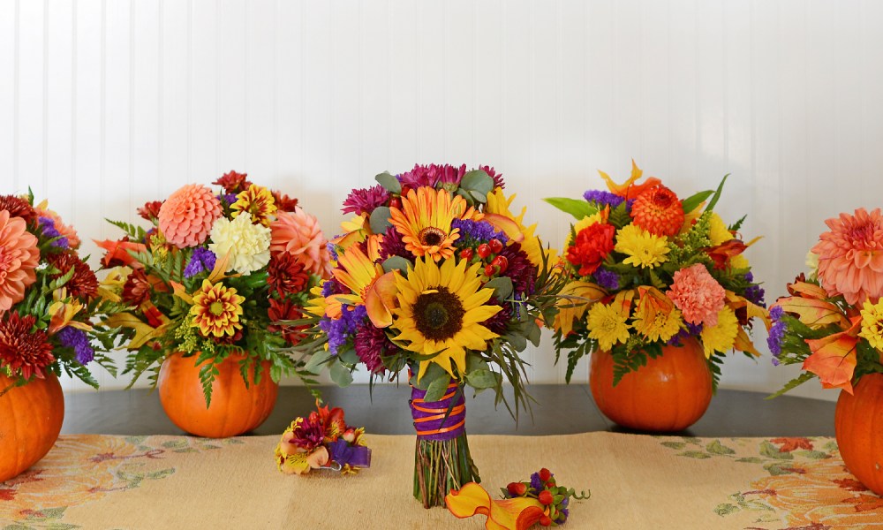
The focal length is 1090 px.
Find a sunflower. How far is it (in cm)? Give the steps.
Pixel: (443, 313)
Edges: (431, 259), (453, 376)
Size in the image = sqrt((453 - 431)**2 + (376 - 259)**2) = 119 px
True size ~ 11.4 cm
Distance from the camera = focal length * true size / size in the image = 1090 * 11.4 / 119 = 104.4 cm
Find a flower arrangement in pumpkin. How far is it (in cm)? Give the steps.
Pixel: (215, 277)
Edges: (110, 323), (319, 228)
Size in the image = sqrt((319 - 110)**2 + (323 - 228)**2) = 230 px
True size ~ 28.2 cm
Distance from the camera = focal length * true size / size in the image = 1090 * 28.2 / 230 = 133.6 cm
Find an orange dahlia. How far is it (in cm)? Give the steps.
Pixel: (189, 215)
Edges: (169, 241), (209, 189)
Size in the image = sqrt((209 - 169)**2 + (241 - 189)**2) = 66 px
True size ~ 8.1 cm
Distance from the camera = focal length * true size / size in the image = 1090 * 8.1 / 66 = 133.8 cm
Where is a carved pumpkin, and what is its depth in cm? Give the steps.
Pixel: (654, 389)
Edges: (592, 395), (711, 384)
Size in the image = sqrt((711 - 592)**2 + (395 - 384)**2) = 120 px
True size ~ 15.0 cm
Distance from the camera = focal length * true size / size in the image = 1090 * 15.0 / 120 = 136.2 cm
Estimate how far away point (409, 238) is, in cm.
105.2
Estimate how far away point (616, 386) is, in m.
1.379
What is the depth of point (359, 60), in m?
1.638
